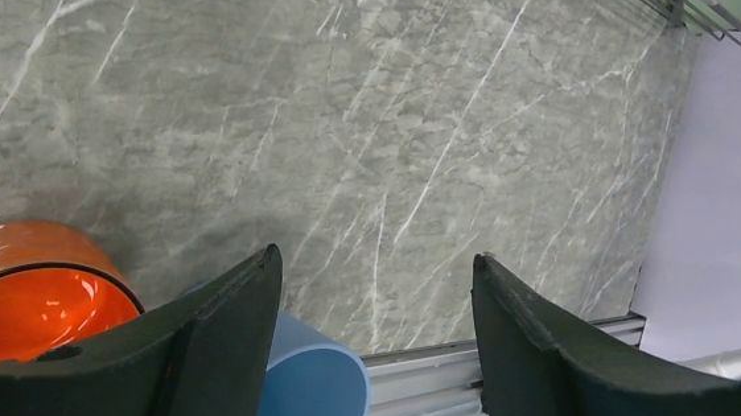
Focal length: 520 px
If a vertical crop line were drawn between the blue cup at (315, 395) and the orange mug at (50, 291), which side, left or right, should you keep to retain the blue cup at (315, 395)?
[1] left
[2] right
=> 2
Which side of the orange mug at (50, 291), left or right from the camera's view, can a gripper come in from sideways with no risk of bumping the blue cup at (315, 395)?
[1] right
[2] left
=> 2
